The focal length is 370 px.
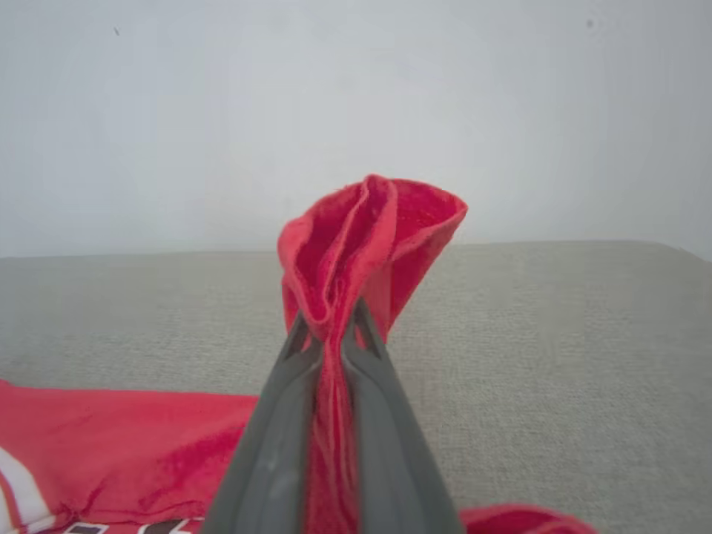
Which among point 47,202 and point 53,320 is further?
point 47,202

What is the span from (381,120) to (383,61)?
0.07m

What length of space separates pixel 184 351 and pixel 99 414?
69 millimetres

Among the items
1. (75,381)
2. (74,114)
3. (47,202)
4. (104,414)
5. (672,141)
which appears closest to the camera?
(104,414)

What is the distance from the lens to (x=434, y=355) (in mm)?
252

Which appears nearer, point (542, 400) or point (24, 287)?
point (542, 400)

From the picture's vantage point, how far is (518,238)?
1.792 feet

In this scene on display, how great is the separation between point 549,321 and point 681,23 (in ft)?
1.33

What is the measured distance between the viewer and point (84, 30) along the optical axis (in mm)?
480

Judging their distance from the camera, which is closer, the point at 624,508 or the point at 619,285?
the point at 624,508

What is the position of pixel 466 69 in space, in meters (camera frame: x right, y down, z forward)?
(0.135, -0.241, 0.460)

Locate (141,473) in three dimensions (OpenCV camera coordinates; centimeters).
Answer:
(-11.3, 10.8, 17.8)

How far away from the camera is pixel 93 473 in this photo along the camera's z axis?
17.6 cm

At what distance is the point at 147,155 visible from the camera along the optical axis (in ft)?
1.80

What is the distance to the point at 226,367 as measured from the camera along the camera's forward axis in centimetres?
25.2

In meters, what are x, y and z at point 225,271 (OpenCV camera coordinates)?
(-0.139, 0.004, 0.386)

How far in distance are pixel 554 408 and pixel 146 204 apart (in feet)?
2.04

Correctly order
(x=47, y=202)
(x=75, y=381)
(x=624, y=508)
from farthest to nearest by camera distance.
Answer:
(x=47, y=202) → (x=75, y=381) → (x=624, y=508)

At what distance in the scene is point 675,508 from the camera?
0.518 feet

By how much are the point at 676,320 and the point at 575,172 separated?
0.932 feet

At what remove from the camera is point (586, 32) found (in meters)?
0.43

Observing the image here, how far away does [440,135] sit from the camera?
49.7 centimetres

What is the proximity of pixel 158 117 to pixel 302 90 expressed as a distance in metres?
0.22
